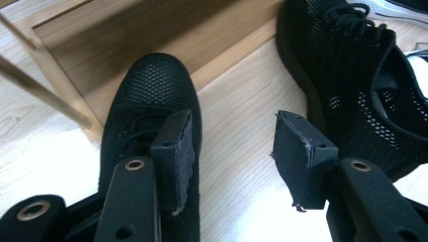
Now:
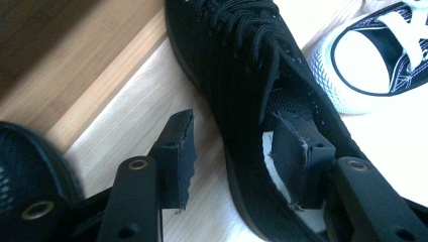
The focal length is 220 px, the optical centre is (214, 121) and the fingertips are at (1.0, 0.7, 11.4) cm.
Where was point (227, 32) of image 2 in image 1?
[351, 27]
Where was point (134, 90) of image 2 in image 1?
[246, 66]
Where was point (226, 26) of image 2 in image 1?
[350, 24]
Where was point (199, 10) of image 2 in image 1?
[323, 16]
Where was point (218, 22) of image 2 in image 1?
[342, 22]
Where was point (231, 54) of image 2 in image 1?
[352, 39]
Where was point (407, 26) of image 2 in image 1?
out of view
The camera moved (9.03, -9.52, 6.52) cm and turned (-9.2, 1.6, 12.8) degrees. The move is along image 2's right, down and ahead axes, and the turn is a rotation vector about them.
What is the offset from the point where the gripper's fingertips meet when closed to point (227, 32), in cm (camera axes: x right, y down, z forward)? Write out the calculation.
In image 1: (351, 27)
Lens distortion: small
With the camera's turn undone = (351, 27) rotated by (9.2, -1.6, -12.8) degrees = (326, -47)
Parallax in x = 326 - 227 = 99 px
Pixels from centre = 326 - 214 = 112 px
Depth = (focal length · move right - pixels from centre · move ahead) / parallax = (220 · 9.03 - 112 · 6.52) / 99 = (1986.6 - 730.24) / 99 = 1256.36 / 99 = 12.7 cm
Right of the camera = (x - centre x) · depth / focal length = (227 - 214) · 12.7 / 220 = 0.8 cm
Down from the camera = (y - centre y) · depth / focal length = (32 - 121) · 12.7 / 220 = -5.1 cm
Offset = (right, down, depth) - fingertips = (0.8, -5.1, 12.7) - (1.0, 0.7, 11.4) = (-0.2, -5.8, 1.3) cm
Is that point where the fingertips would close? no
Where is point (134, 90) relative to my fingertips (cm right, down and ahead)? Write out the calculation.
In image 1: (246, 66)
Lens distortion: small
With the camera's turn undone = (246, 66) rotated by (9.2, -1.6, -12.8) degrees = (224, 22)
Parallax in x = 224 - 134 = 90 px
Pixels from centre = 224 - 214 = 10 px
Depth = (focal length · move right - pixels from centre · move ahead) / parallax = (220 · 9.03 - 10 · 6.52) / 90 = (1986.6 - 65.2) / 90 = 1921.4 / 90 = 21.3 cm
Right of the camera = (x - centre x) · depth / focal length = (134 - 214) · 21.3 / 220 = -7.7 cm
Down from the camera = (y - centre y) · depth / focal length = (90 - 121) · 21.3 / 220 = -3.0 cm
Offset = (right, down, depth) - fingertips = (-7.7, -3.0, 21.3) - (1.0, 0.7, 11.4) = (-8.7, -3.7, 9.9) cm
Is that point where the fingertips would close? no
